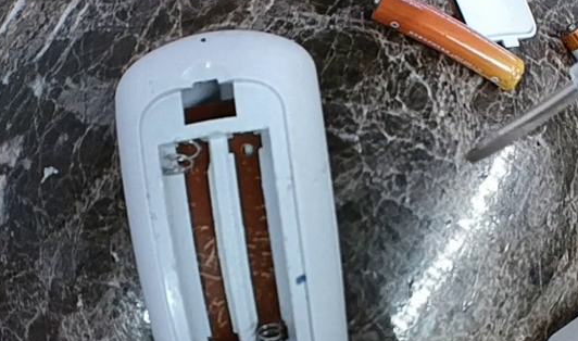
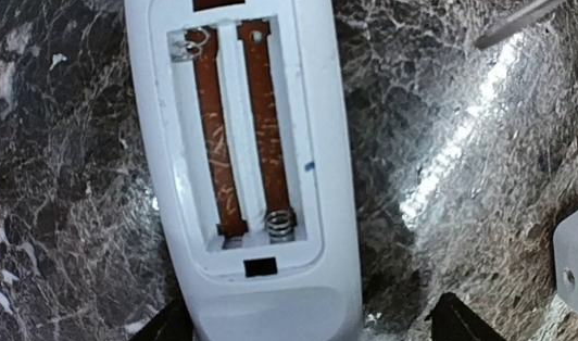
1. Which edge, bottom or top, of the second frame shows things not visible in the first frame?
bottom
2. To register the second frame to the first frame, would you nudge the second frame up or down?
down
